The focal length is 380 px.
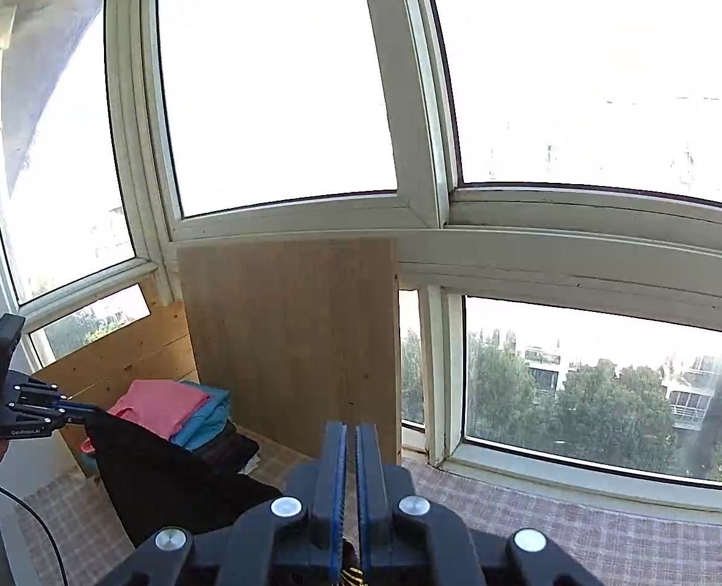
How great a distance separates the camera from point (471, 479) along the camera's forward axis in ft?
1.742

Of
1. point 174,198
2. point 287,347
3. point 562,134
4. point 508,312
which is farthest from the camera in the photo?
point 174,198

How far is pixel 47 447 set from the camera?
57.1 cm

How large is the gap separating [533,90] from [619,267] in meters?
0.220

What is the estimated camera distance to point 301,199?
21.95 inches

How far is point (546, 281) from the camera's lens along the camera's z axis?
378 millimetres

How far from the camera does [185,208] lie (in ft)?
2.532

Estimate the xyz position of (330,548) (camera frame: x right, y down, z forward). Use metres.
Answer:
(-0.006, 0.054, 0.067)

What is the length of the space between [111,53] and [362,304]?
95.6 centimetres

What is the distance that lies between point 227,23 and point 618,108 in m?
0.642

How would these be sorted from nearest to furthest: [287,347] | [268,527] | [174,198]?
1. [268,527]
2. [287,347]
3. [174,198]

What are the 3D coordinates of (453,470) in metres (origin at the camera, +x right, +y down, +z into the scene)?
(0.155, 0.289, 0.560)

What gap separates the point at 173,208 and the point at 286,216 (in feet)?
1.231

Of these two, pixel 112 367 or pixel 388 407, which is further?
pixel 112 367

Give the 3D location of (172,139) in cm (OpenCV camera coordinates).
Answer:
(-41.9, -36.0, 72.7)

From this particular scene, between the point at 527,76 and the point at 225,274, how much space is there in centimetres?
54.7

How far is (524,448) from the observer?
0.530 meters

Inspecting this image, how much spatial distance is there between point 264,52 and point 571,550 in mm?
880

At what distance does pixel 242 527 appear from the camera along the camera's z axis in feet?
0.218

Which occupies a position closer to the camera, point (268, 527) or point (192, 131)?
point (268, 527)

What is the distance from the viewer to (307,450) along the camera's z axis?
25.48 inches

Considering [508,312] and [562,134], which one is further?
[508,312]

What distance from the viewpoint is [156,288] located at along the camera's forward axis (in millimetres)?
850
